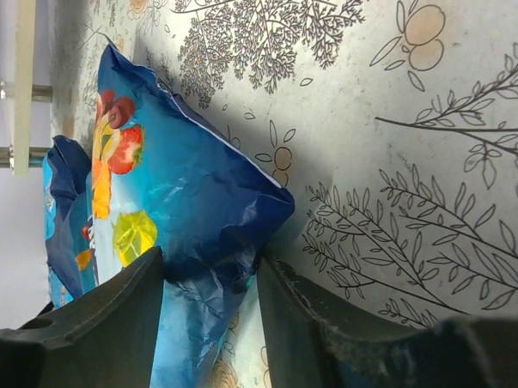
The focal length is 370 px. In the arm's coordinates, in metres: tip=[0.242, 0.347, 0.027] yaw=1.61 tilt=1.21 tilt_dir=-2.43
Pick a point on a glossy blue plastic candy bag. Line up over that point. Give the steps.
Glossy blue plastic candy bag: at (185, 199)
Where the gripper would land: (209, 255)
Gap right in the image ~ -0.003 m
Gap up in the image ~ 0.022 m
Image right, in the arm's axes = (cos(yaw), sin(yaw)) = (cos(1.61), sin(1.61)) = (-0.039, 0.999)
Image up, in the arm's axes = (-sin(yaw), cos(yaw)) = (-0.999, -0.039)
Move = gap right * image right + gap up * image up = -0.003 * (-0.039, 0.999) + 0.022 * (-0.999, -0.039) = (-0.022, -0.004) m
New position = tip + move = (0.242, 0.347) + (-0.022, -0.004) = (0.220, 0.343) m
Distance to move = sqrt((-0.022)**2 + (-0.004)**2) = 0.022 m
Lined up before the move (within 0.02 m)? 0.022 >= 0.02, so no
